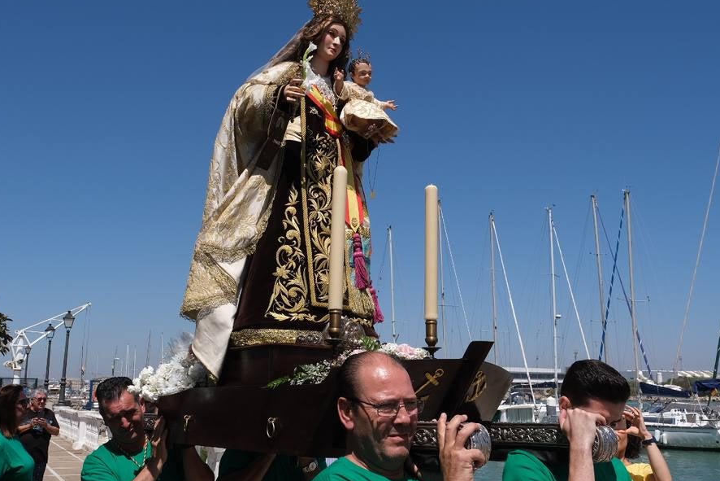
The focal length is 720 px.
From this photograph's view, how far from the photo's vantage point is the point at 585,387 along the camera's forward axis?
268 centimetres

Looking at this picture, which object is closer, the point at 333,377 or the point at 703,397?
the point at 333,377

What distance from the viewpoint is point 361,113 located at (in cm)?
356

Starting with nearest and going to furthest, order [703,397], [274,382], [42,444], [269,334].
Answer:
1. [274,382]
2. [269,334]
3. [42,444]
4. [703,397]

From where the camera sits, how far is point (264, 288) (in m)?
3.33

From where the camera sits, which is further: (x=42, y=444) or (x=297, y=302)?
(x=42, y=444)

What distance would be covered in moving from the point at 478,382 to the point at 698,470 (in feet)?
107

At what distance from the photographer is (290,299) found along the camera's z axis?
10.9ft

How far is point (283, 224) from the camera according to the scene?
351 cm

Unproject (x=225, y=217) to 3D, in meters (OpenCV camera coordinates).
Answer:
(-0.65, -0.11, 3.49)

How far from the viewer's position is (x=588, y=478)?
7.34 ft

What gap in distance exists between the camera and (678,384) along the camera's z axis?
77.1 meters

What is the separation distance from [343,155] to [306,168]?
26 cm

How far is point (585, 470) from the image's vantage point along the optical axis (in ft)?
7.33

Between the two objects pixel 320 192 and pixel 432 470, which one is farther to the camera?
pixel 320 192

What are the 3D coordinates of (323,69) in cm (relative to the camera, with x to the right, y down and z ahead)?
(-20, -93, 394)

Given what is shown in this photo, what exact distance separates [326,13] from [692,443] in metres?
38.4

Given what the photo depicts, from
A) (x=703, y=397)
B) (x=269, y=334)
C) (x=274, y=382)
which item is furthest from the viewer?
(x=703, y=397)

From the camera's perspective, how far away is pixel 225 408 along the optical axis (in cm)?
278

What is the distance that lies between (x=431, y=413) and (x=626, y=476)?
102 centimetres

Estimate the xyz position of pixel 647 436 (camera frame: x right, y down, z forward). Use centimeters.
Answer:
(132, 90, 336)

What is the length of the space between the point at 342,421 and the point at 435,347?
78cm

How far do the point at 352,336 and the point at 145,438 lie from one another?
141 centimetres
